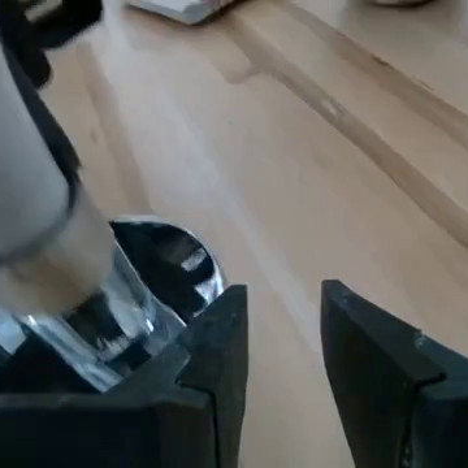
what in-plane offset gets the end effector aligned with the shiny round socket disc in the wrist cam view
(Unit: centimetres) Reply in plain English. -> To line the gripper up with the shiny round socket disc, it should move 9 centimetres to the left and 4 centimetres down.
How far ahead along the tool axis is the shiny round socket disc from the TCP? (Unit: centimetres) Reply in plain English. -> Projected onto the approach axis, the distance from the fingertips to the shiny round socket disc comes to 4 centimetres.
